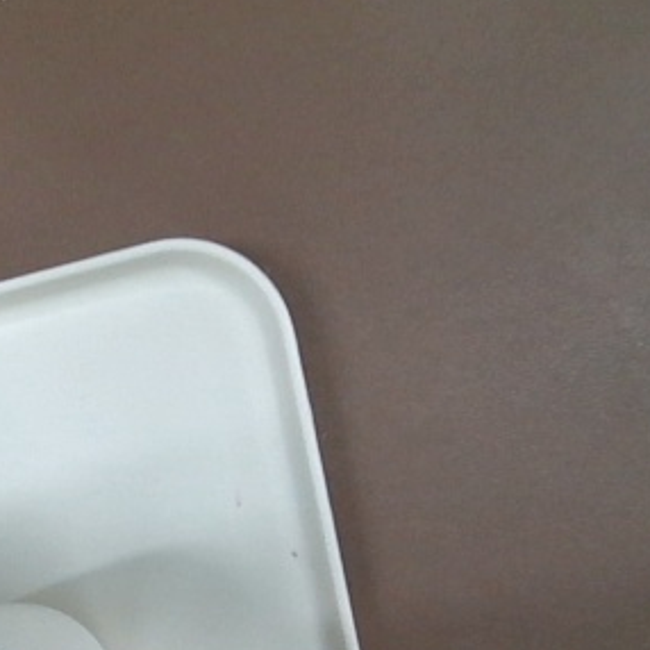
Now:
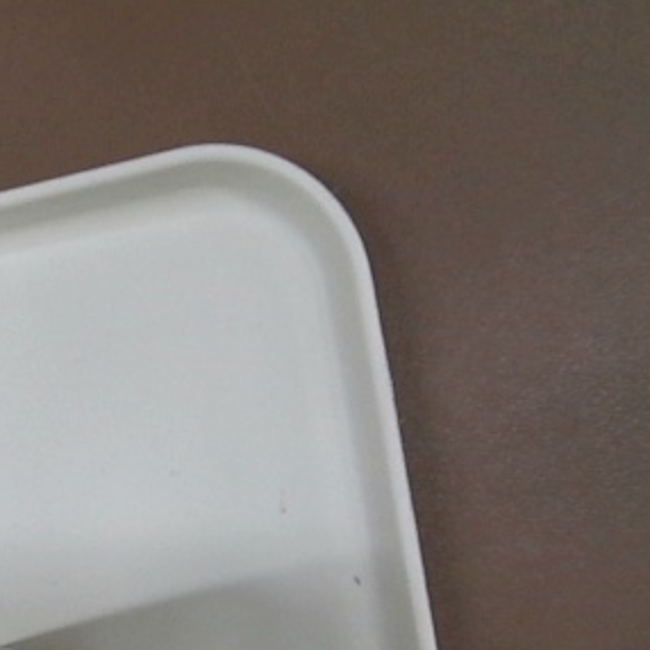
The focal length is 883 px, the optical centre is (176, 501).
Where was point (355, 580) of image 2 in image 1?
[293, 554]
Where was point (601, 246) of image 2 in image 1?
[465, 302]
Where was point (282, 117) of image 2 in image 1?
[228, 208]
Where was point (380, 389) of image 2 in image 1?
[304, 415]
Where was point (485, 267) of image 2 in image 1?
[381, 319]
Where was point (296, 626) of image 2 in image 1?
[250, 589]
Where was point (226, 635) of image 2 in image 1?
[199, 597]
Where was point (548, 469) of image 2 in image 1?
[431, 468]
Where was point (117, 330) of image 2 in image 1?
[110, 374]
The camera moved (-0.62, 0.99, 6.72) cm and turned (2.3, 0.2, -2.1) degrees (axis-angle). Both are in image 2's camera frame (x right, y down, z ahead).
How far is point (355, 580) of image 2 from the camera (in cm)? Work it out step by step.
Match in image 1: (293, 554)
Lens distortion: small
With the camera's turn undone = (293, 554) rotated by (-2.3, -0.2, 2.1) degrees = (288, 594)
Disparity in x = 288 - 355 = -67 px
Pixels from centre = 288 - 176 = 112 px
Depth = (focal length × move right - pixels from centre × move ahead) / disparity = (883 × (-0.62) - 112 × 6.72) / (-67) = (-547.46 - 752.64) / (-67) = -1300.1 / (-67) = 19.4 cm
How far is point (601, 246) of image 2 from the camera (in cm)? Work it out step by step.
Match in image 1: (465, 302)
Lens distortion: small
With the camera's turn undone = (465, 302) rotated by (-2.3, -0.2, 2.1) degrees = (466, 350)
Disparity in x = 466 - 601 = -135 px
Pixels from centre = 466 - 176 = 290 px
Depth = (focal length × move right - pixels from centre × move ahead) / disparity = (883 × (-0.62) - 290 × 6.72) / (-135) = (-547.46 - 1948.8) / (-135) = -2496.26 / (-135) = 18.5 cm
